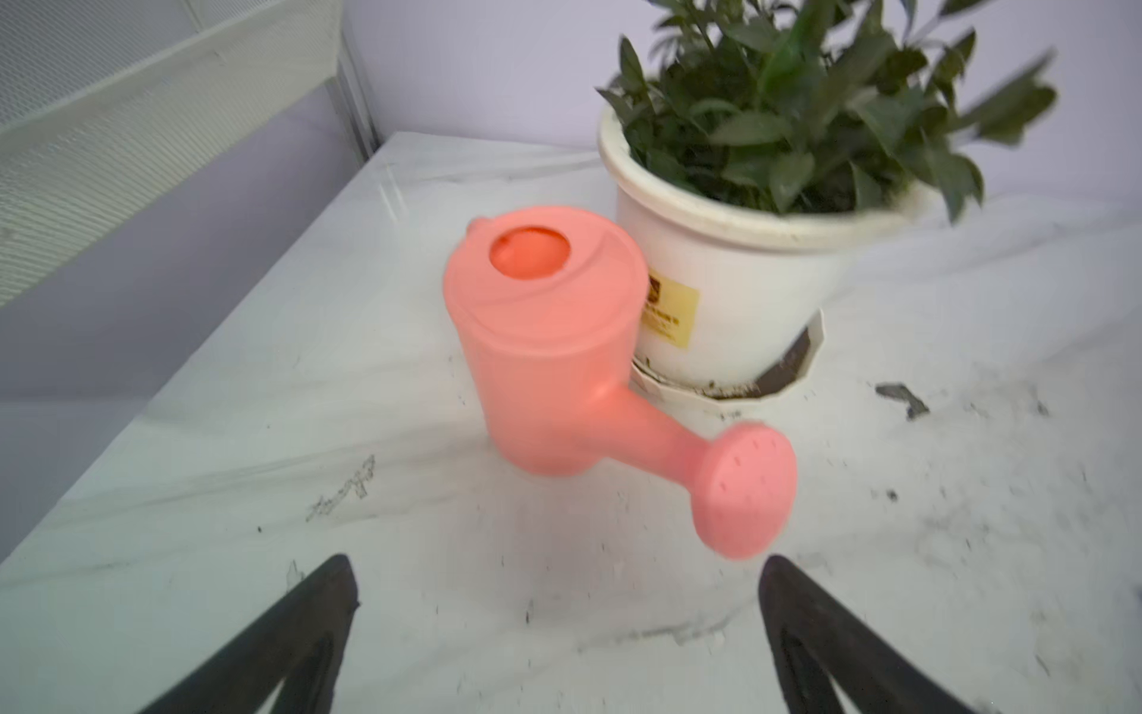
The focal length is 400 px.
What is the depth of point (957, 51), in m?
0.16
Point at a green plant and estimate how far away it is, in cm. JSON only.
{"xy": [796, 105], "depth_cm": 14.3}
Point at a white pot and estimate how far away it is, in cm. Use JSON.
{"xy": [741, 278], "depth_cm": 19.4}
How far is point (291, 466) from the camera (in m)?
0.26
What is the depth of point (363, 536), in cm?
23.4
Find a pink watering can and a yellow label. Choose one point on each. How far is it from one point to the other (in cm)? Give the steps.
Pink watering can: at (545, 347), depth ≈ 15.9 cm
Yellow label: at (670, 314), depth ≈ 23.6 cm
Offset across the image ≈ 7.3 cm
Depth offset = 23.6 − 15.9 = 7.7 cm
Distance = √(offset across the image² + depth offset²) = √(7.3² + 7.7²) = 10.6 cm
